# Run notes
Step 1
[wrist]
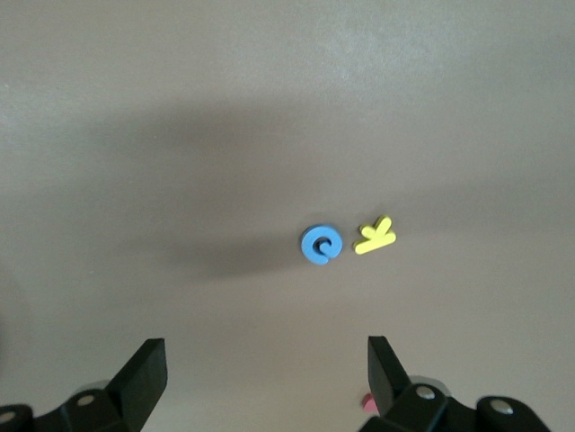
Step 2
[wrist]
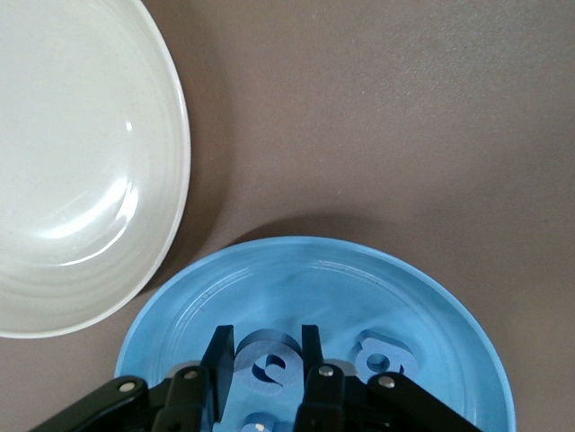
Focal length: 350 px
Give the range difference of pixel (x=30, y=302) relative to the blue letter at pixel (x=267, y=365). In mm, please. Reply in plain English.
Pixel (x=30, y=302) is 37 millimeters farther back.
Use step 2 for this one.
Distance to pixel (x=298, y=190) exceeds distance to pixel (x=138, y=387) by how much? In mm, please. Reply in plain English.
That's about 71 millimeters.
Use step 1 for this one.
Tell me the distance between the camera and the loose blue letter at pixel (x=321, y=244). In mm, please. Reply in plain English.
Maybe 276 millimeters.
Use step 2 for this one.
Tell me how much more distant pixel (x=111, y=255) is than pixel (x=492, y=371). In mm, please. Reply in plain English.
28 millimeters farther.
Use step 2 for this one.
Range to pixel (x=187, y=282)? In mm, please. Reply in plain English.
About 170 millimeters from the camera.
